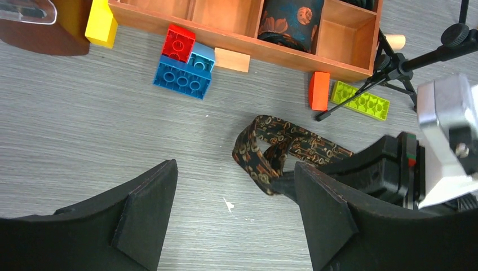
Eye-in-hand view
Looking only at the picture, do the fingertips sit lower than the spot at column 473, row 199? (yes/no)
No.
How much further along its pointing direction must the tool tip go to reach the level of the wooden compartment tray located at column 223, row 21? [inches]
About 10.2 in.
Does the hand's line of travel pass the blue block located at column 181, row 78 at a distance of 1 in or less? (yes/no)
no
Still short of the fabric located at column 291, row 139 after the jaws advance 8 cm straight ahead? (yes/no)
yes
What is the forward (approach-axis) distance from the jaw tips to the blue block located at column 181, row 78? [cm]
16.5 cm from the fingertips.
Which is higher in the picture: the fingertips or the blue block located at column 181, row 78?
In the picture, the blue block located at column 181, row 78 appears higher than the fingertips.
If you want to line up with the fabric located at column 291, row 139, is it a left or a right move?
Pretty sure it's right.
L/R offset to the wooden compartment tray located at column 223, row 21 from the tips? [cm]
1.8 cm to the left, approximately.
